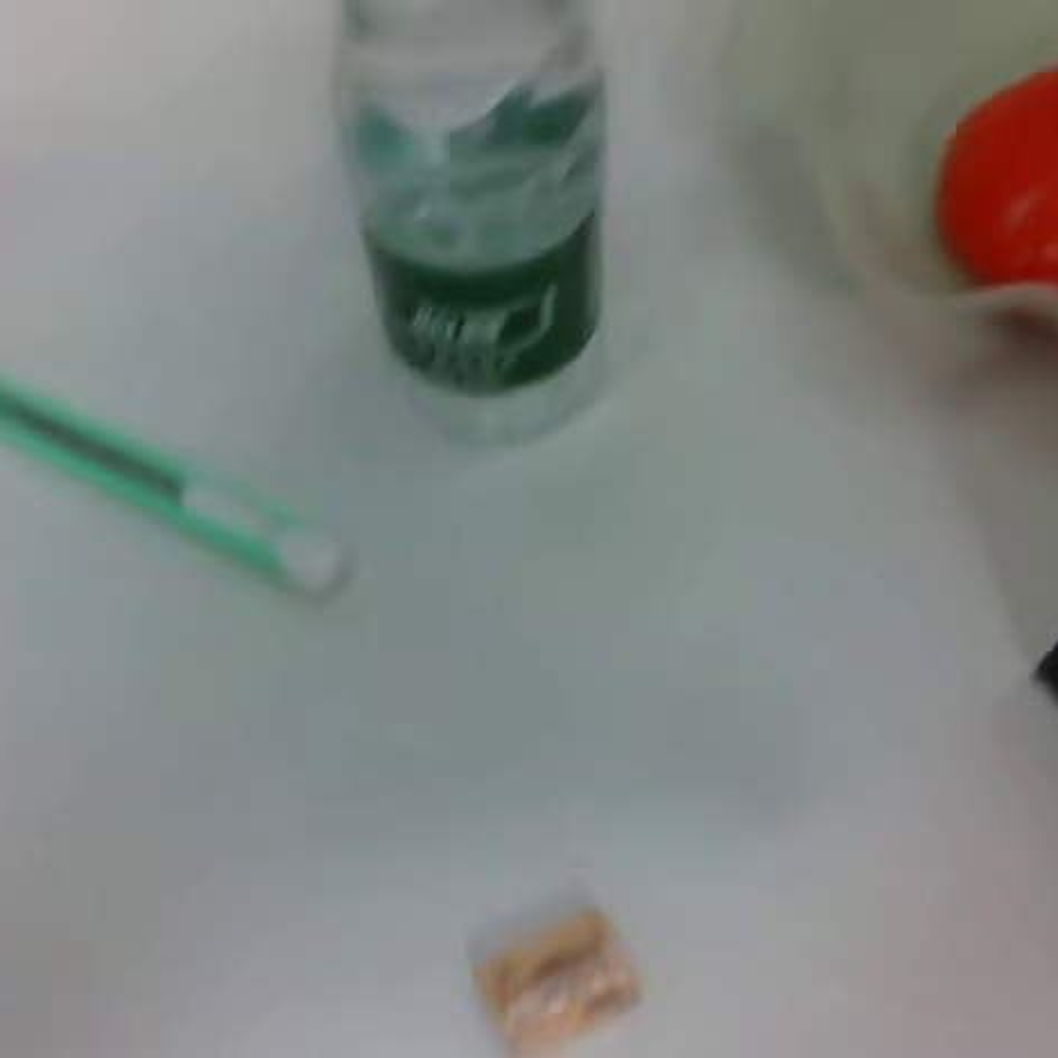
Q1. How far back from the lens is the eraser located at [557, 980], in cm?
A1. It's roughly 30.3 centimeters from the lens.

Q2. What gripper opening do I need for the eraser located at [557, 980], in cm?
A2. About 3.2 centimeters, judging by the image.

